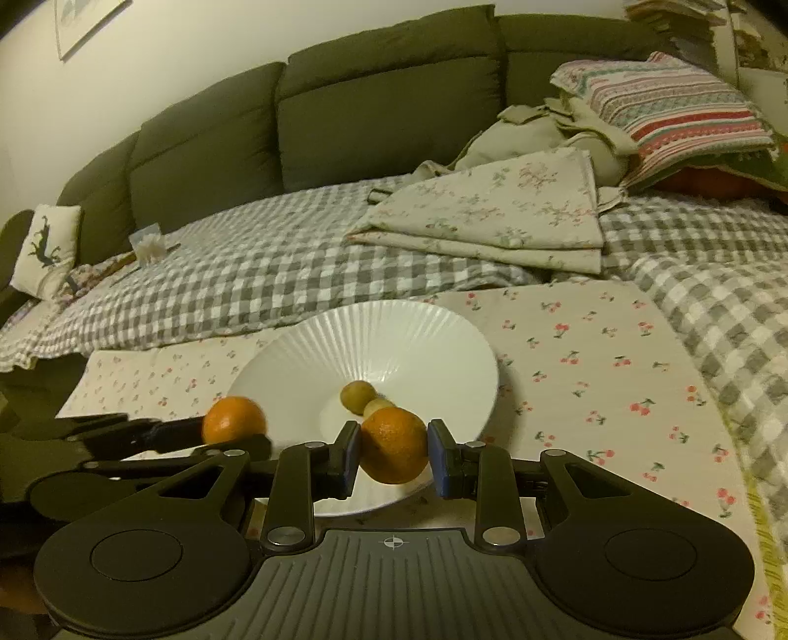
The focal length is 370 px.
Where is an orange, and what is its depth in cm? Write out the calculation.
Location: (392, 434)
Edges: (394, 406), (394, 484)
Span in the image = 484 - 406 = 78 px
Real span ≈ 2.9 cm
Distance = focal length × real span / span in the image = 370 × 2.9 / 78 = 13.8 cm
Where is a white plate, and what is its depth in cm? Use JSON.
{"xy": [422, 356], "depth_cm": 30.1}
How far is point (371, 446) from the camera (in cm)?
12.8
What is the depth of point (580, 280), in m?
0.34
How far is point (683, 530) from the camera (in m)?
0.05
